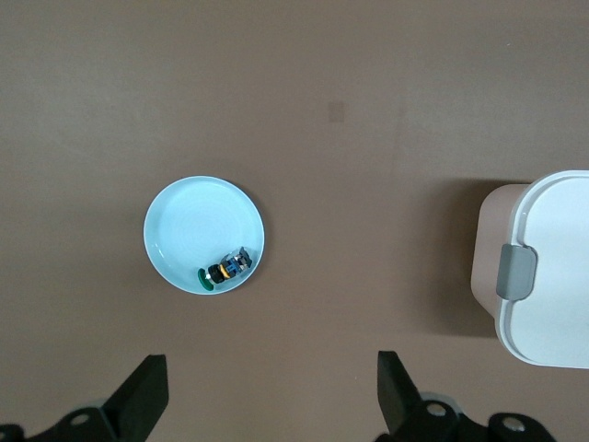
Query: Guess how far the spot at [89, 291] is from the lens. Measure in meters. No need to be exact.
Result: Somewhere near 0.58 m.
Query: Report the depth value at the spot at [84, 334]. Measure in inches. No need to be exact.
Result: 23 in from the camera.
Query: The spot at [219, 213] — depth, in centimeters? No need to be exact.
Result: Roughly 55 cm.
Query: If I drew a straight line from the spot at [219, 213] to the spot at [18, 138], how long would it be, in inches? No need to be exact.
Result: Around 13 in, point to point.
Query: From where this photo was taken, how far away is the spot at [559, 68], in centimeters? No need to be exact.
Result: 51 cm, roughly.
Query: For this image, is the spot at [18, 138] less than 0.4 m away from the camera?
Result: No
